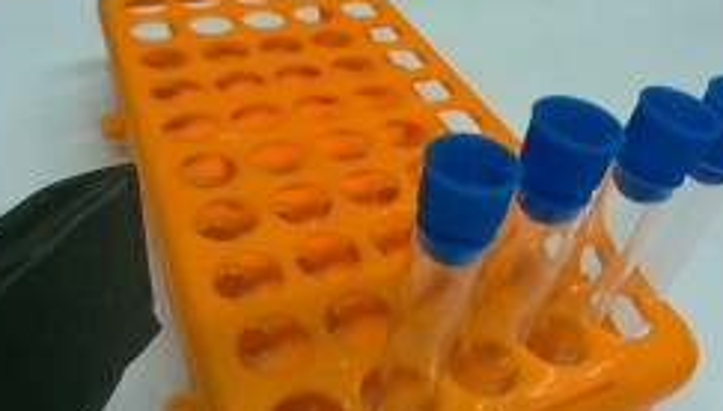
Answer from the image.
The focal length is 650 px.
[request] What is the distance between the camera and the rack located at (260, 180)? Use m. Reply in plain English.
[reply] 0.200 m.
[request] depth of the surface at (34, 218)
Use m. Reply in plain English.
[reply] It's 0.074 m away.
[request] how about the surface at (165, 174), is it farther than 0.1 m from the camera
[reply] Yes.
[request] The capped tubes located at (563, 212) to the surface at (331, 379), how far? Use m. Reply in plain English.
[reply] Estimated: 0.070 m.
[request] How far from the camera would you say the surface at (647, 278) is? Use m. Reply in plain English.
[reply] It's 0.160 m away.
